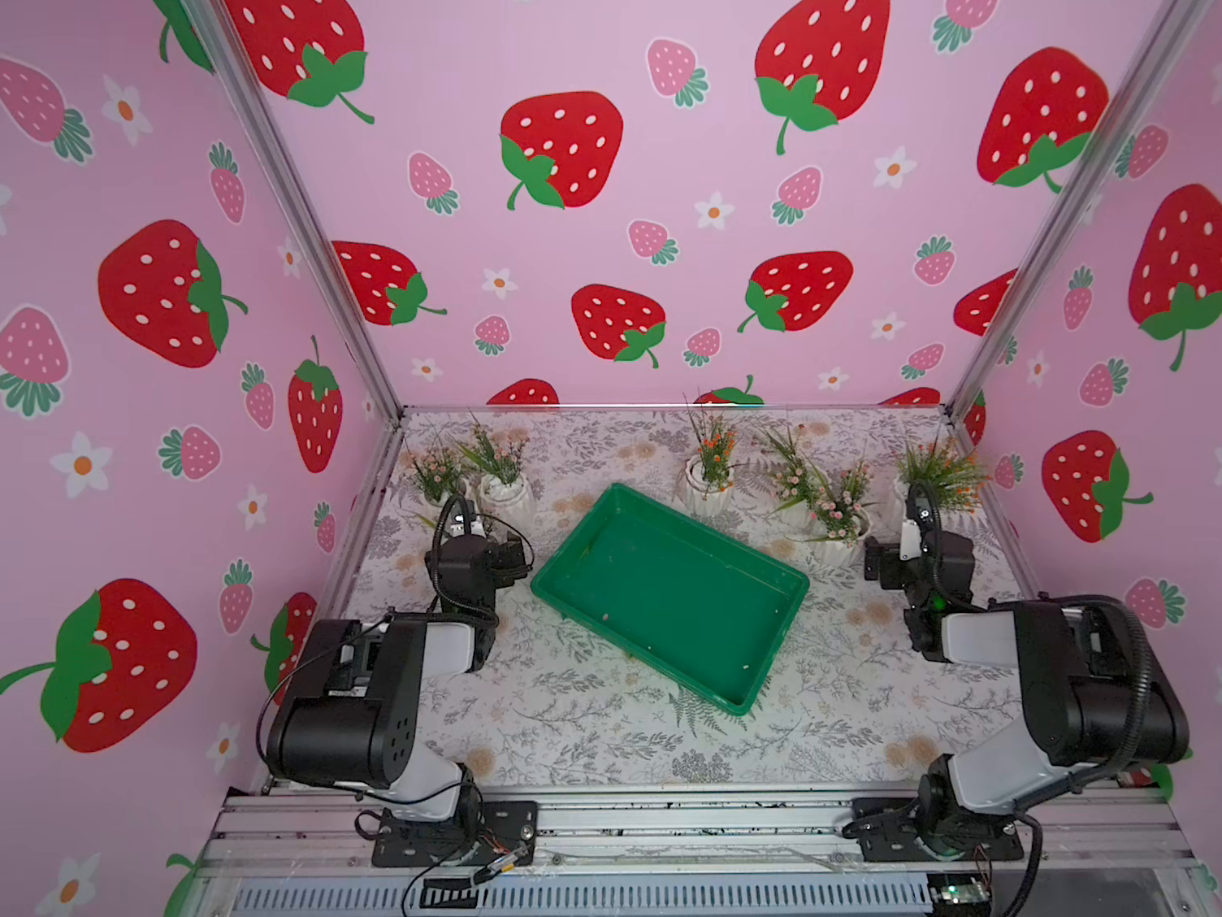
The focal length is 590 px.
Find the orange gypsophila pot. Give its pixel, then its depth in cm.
(708, 476), 104.3 cm
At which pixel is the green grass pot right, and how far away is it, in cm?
(946, 475), 96.2 cm
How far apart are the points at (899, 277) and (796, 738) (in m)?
0.788
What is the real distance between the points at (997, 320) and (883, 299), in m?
0.222
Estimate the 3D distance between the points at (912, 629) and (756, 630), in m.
0.217
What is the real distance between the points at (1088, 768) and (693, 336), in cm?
86.8
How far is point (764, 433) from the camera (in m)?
1.041
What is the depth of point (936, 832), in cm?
69.1
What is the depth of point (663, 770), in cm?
80.4
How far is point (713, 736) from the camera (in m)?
0.834
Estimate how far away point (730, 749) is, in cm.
82.3
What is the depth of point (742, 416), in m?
1.233
